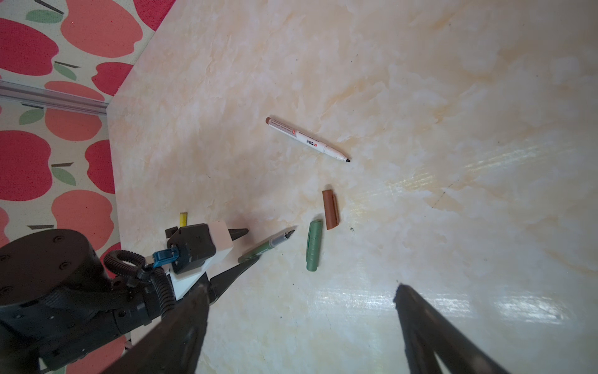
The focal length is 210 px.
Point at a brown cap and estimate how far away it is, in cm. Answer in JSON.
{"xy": [330, 209], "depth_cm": 23.6}
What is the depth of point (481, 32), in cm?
16.8
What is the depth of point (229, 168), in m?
0.350
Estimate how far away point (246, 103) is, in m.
0.322
